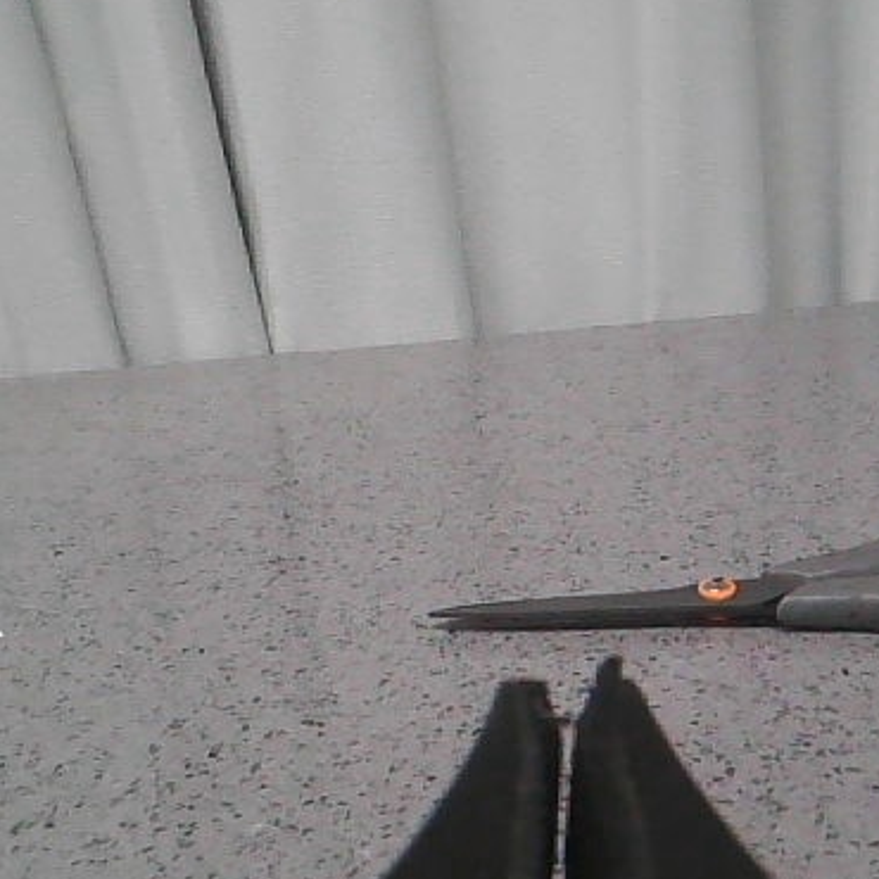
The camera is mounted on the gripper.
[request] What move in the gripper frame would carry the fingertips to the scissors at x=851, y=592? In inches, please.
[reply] right 3.2; down 3.2; forward 7.3
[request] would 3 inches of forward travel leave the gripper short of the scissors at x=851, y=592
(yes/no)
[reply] yes
